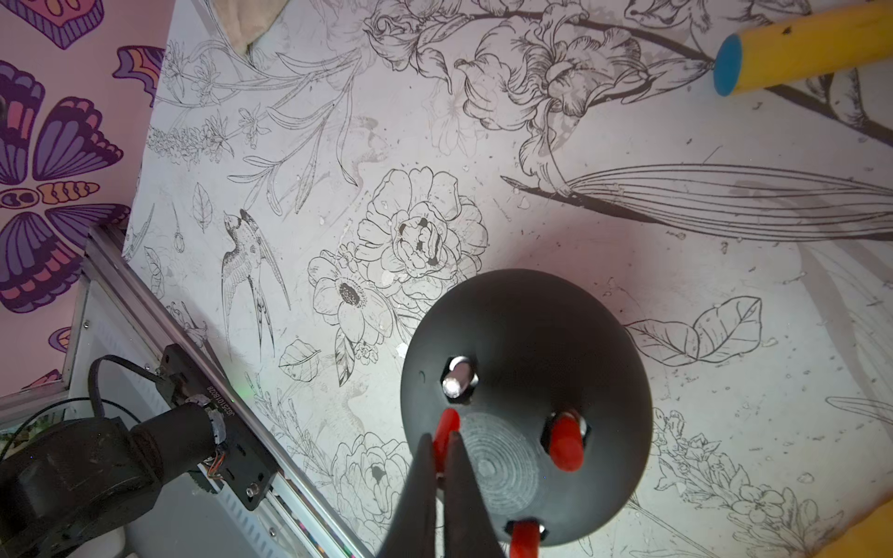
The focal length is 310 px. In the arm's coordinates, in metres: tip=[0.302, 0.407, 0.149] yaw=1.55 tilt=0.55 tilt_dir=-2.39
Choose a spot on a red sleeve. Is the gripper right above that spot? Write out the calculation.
Red sleeve: pixel (445, 427)
Spot straight below the gripper: (462, 418)
Offset right in the picture ≈ 0.001 m
Offset up in the picture ≈ 0.006 m, ignoring height (the point only appears below the landing spot because of the viewpoint)
Picture right, in the arm's axes = (cos(yaw), sin(yaw)) = (cos(1.55), sin(1.55)) = (0.021, 1.000)
Picture up, in the arm's axes = (-sin(yaw), cos(yaw)) = (-1.000, 0.021)
Move = offset right * picture right + offset up * picture up = 0.001 * (0.021, 1.000) + 0.006 * (-1.000, 0.021) = (-0.006, 0.001) m
Target = tip + move = (0.302, 0.407) + (-0.006, 0.001) = (0.296, 0.408) m
Distance to move = sqrt((-0.006)^2 + 0.001^2) = 0.006 m
Lined up (within 0.02 m)? 0.006 < 0.02, so yes
